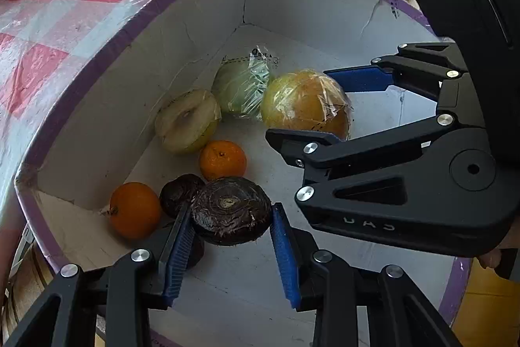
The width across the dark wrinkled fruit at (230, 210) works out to 3.7 centimetres.
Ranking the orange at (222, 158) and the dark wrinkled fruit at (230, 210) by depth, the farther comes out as the orange.
